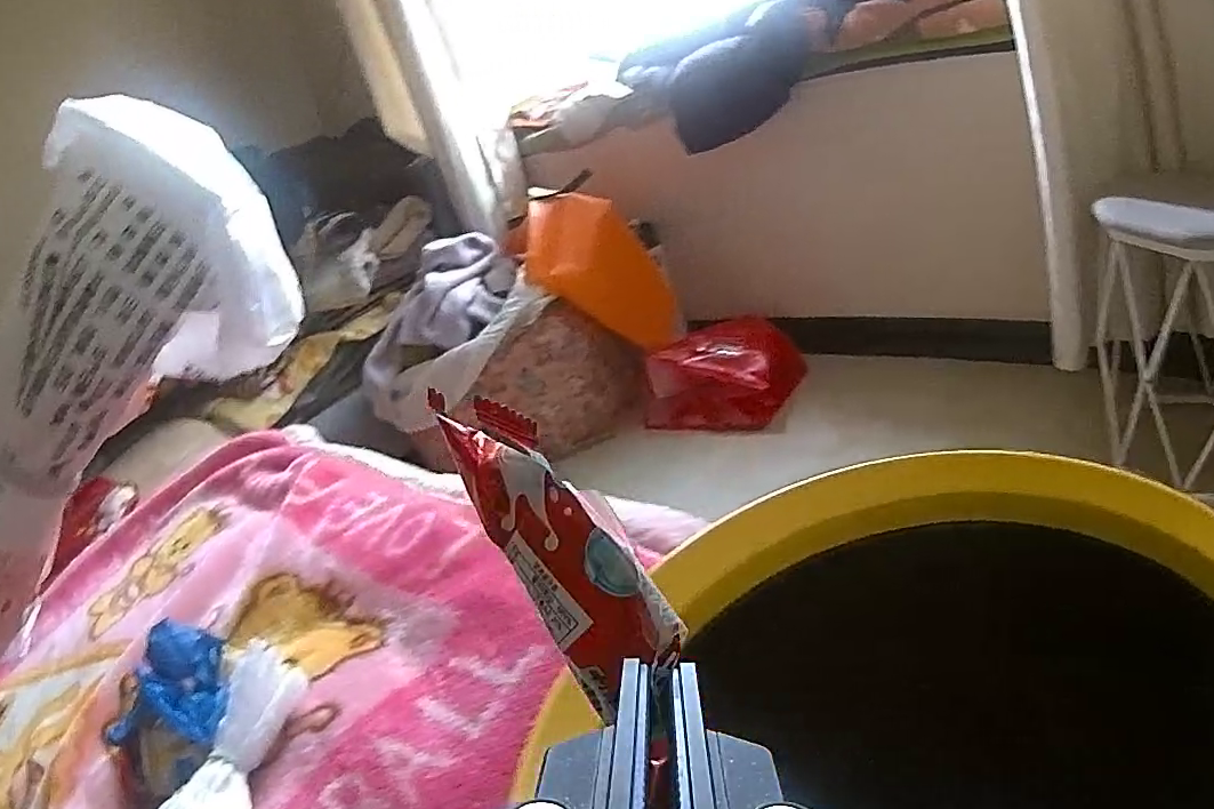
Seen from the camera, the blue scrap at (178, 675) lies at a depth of 28.7 cm.
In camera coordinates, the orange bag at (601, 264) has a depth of 145.7 cm.
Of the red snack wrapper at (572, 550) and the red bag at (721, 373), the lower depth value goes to the red snack wrapper.
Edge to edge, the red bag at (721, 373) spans 34.8 cm.
